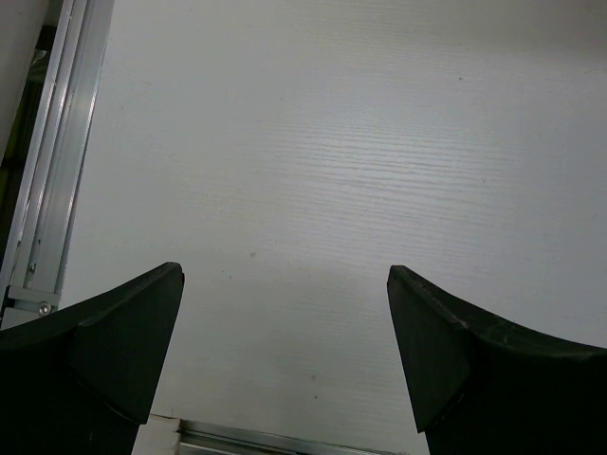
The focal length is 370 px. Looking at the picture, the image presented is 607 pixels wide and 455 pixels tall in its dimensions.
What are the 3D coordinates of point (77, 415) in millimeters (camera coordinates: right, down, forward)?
(-49, 41, 82)

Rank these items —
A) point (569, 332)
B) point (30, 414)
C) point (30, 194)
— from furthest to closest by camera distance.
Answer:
point (30, 194)
point (569, 332)
point (30, 414)

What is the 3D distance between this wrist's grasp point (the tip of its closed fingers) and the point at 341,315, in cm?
14.9

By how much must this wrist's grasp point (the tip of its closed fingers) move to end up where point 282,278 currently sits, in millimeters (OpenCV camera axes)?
(-6, 20, 142)

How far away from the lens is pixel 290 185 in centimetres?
29.8

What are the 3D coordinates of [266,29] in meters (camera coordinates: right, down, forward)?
(-0.025, -0.171, 0.314)

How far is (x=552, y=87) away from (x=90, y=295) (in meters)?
0.406

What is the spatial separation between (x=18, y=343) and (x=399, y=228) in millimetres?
256

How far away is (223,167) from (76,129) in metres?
0.151

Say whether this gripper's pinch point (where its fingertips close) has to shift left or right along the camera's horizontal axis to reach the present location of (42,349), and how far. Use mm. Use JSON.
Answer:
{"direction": "left", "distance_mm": 44}

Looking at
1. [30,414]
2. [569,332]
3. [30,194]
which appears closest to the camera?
[30,414]

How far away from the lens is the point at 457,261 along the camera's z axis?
0.926 ft

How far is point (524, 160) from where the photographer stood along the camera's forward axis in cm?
28.6

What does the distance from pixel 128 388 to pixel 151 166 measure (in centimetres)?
23.8

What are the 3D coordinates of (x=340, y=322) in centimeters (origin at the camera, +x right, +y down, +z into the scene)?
(3.3, 7.0, 28.5)

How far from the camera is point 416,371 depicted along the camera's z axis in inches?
4.47

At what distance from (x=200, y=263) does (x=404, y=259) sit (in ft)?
0.525

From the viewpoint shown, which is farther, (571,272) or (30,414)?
(571,272)

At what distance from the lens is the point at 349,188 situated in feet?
0.965

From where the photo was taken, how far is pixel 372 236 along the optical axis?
28.9 cm

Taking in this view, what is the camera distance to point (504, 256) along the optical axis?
280mm

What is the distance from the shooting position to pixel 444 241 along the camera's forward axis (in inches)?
11.20

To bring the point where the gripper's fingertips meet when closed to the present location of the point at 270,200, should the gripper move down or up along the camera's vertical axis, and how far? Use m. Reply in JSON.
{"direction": "up", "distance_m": 0.041}

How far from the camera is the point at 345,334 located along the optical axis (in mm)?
283

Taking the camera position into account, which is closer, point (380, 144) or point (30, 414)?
point (30, 414)

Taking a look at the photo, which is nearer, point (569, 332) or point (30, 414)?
point (30, 414)

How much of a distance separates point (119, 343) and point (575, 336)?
1.012 feet
